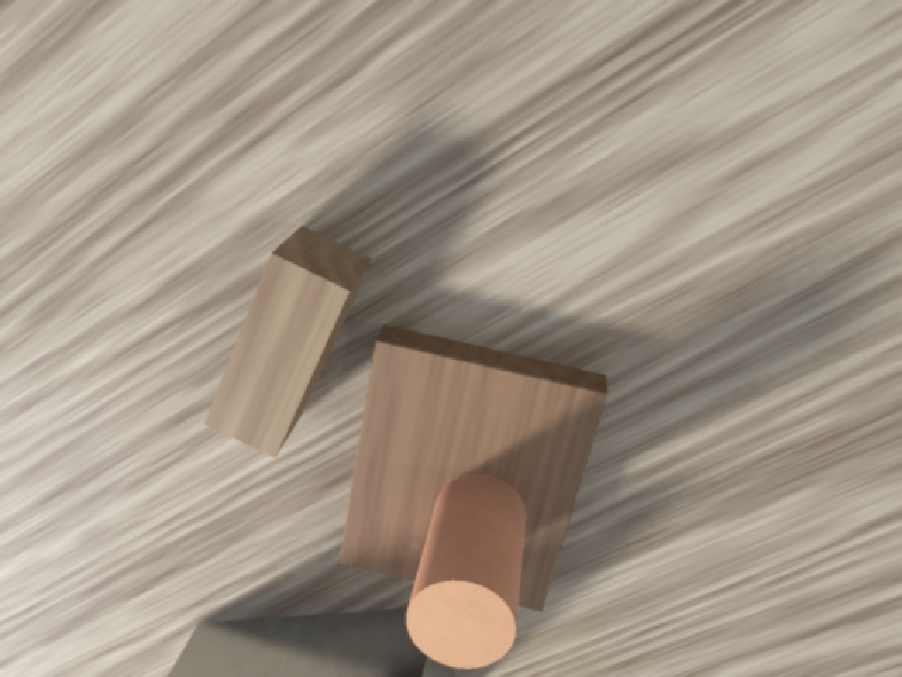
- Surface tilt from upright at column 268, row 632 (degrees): 0
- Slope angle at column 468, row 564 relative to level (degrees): 90
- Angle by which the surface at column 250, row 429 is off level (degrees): 0
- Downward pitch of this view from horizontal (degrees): 66
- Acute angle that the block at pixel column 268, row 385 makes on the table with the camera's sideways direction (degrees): 65
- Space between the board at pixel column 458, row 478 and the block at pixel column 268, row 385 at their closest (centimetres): 1.3
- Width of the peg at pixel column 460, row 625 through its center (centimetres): 3.2
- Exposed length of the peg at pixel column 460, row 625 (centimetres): 5.7
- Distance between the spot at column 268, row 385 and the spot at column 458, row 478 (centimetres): 7.3
